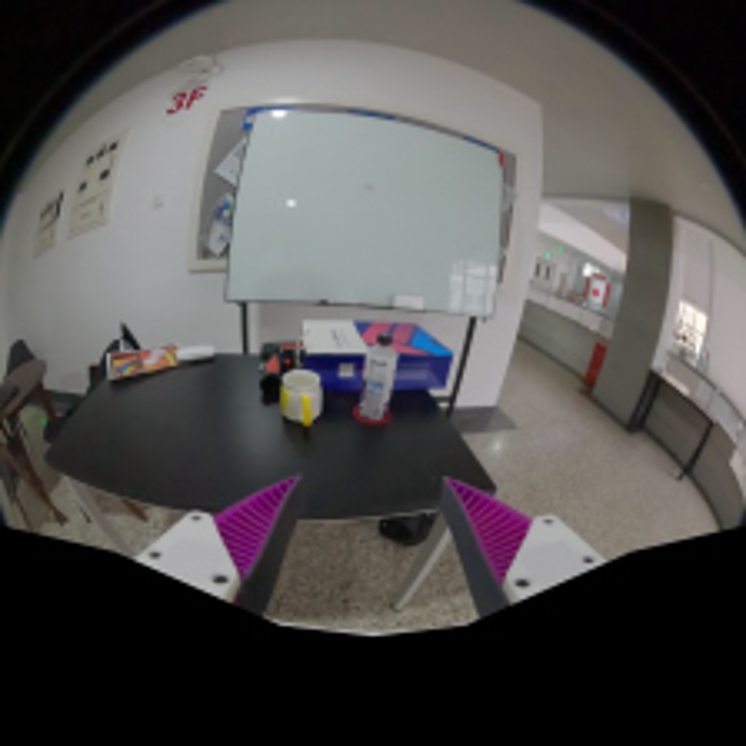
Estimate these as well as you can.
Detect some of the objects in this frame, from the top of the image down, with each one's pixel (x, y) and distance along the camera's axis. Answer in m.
- whiteboard: [341, 208]; 1.030 m
- blue cardboard box: [334, 348]; 0.767 m
- white paper roll: [184, 354]; 0.760 m
- black and red object: [278, 358]; 0.767 m
- clear plastic bottle: [381, 361]; 0.580 m
- red fire extinguisher box: [594, 368]; 3.121 m
- white and yellow mug: [301, 397]; 0.563 m

